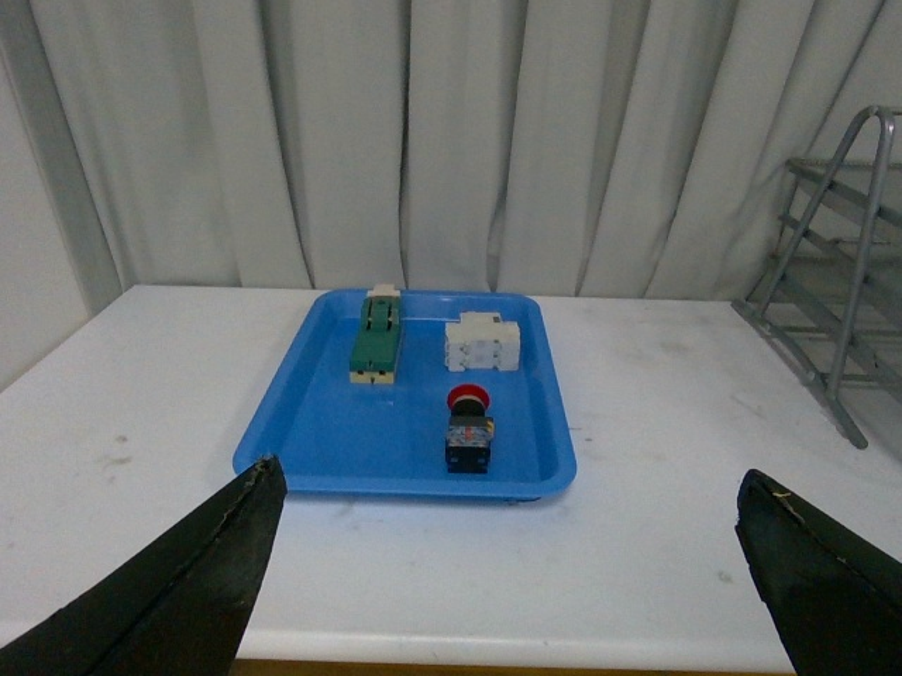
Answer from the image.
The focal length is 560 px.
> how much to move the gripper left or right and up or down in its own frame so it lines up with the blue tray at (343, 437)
left 0.102 meters, down 0.245 meters
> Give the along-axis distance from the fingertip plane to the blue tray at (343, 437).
0.309 meters
